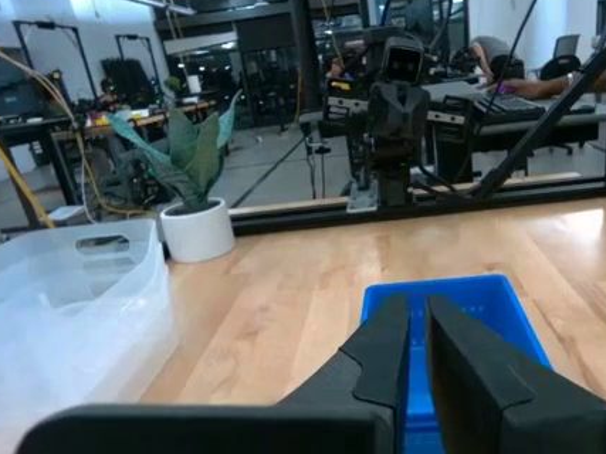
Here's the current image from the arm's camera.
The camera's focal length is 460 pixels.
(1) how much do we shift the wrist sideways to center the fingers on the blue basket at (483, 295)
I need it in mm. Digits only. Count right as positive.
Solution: 78
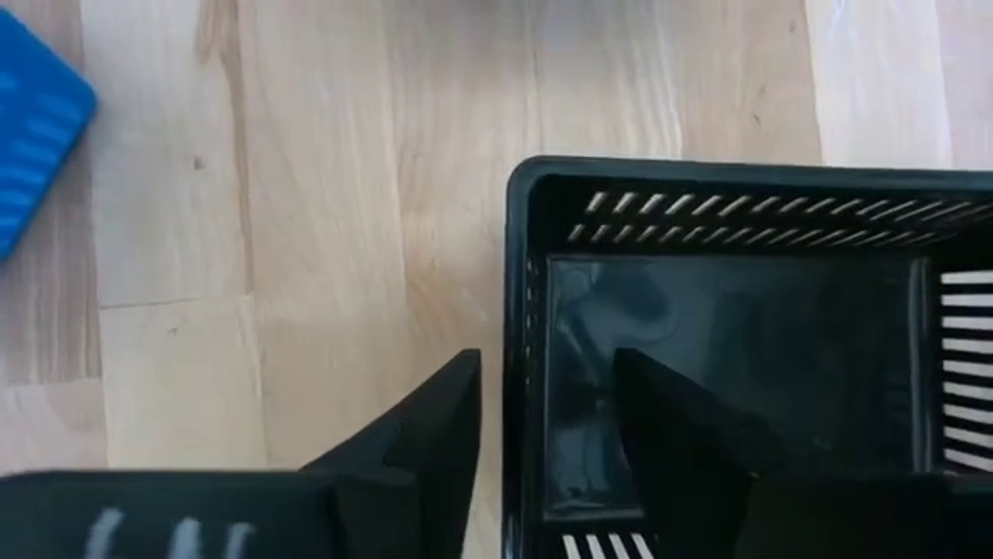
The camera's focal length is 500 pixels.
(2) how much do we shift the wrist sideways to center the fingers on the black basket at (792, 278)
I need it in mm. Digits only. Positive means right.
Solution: 81
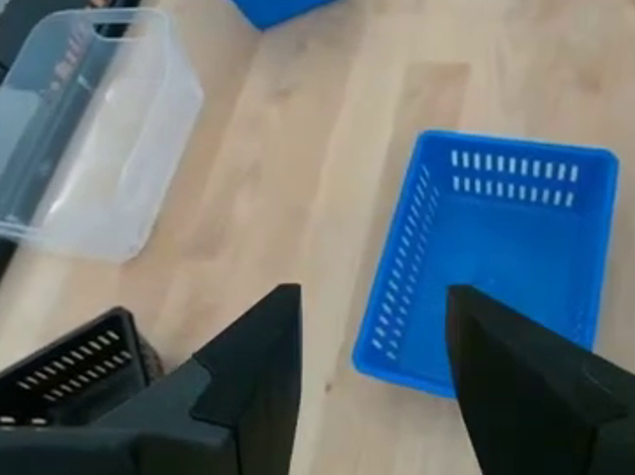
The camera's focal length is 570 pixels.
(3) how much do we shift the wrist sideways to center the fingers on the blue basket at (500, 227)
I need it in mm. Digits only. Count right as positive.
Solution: 102
